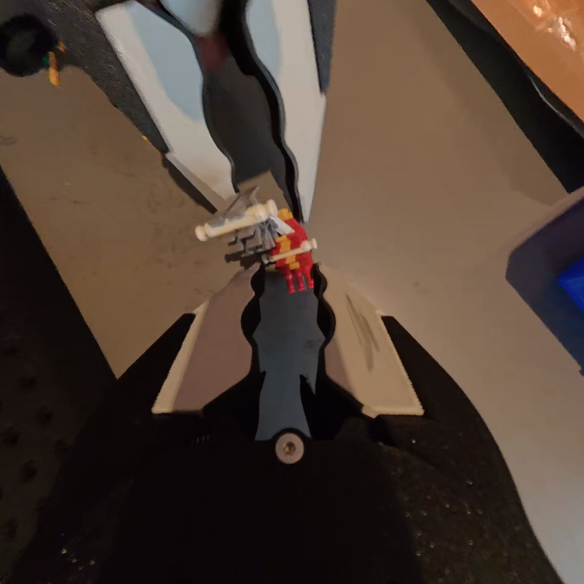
Q: Determine whether the point at (367, 358) or the point at (43, 304) is closer to the camera.
A: the point at (367, 358)
Q: For this image, determine the depth of the point at (357, 471).
A: 5 centimetres
Q: For the point at (16, 532) and the point at (117, 74), whose distance to the camera is larger?
A: the point at (16, 532)
Q: What's the camera's distance to the point at (477, 310)?
A: 15 centimetres
Q: the depth at the point at (241, 307)?
A: 10 centimetres
